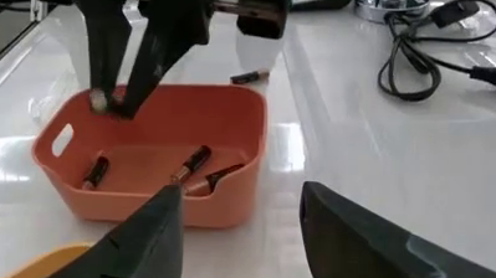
Relative to my fingertips, how far to the side is the black-and-copper Duracell battery near (202, 154) in cm?
Maybe 1.5 cm left.
Quick one: fingertip distance to the orange bin near (193, 116) in cm?
The fingertips are 21.9 cm from the orange bin near (193, 116).
Say whether the stray Duracell battery near (256, 76) is left of the gripper.
No
